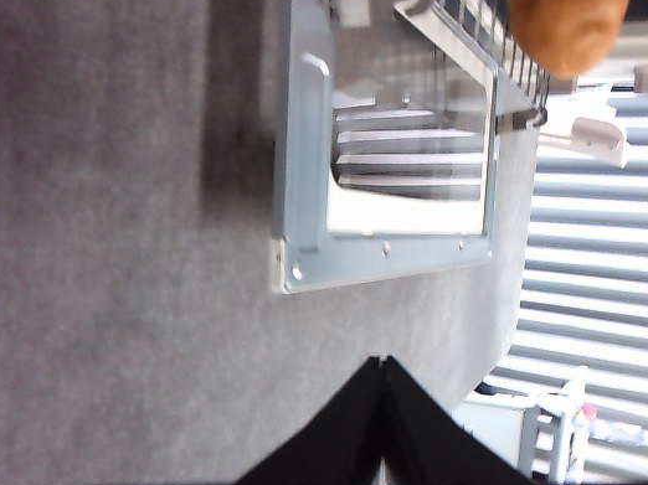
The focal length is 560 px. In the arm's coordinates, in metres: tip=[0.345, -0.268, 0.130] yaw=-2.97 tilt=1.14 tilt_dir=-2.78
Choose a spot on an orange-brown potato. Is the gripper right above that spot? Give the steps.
Orange-brown potato: pixel (570, 14)
Where the gripper would land: (43, 332)
Gap right in the image ≈ 0.186 m
Gap up in the image ≈ 0.116 m
Image right, in the arm's axes = (cos(yaw), sin(yaw)) = (cos(-2.97), sin(-2.97)) = (-0.985, -0.171)
Image up, in the arm's axes = (-sin(yaw), cos(yaw)) = (0.171, -0.985)
Move = gap right × image right + gap up × image up = 0.186 × (-0.985, -0.171) + 0.116 × (0.171, -0.985) = (-0.163, -0.146) m
New position = tip + move = (0.345, -0.268) + (-0.163, -0.146) = (0.182, -0.414) m
Length of the move = √((-0.163)² + (-0.146)²) = 0.219 m
Lined up (within 0.02 m)? 0.219 ≥ 0.02, so no
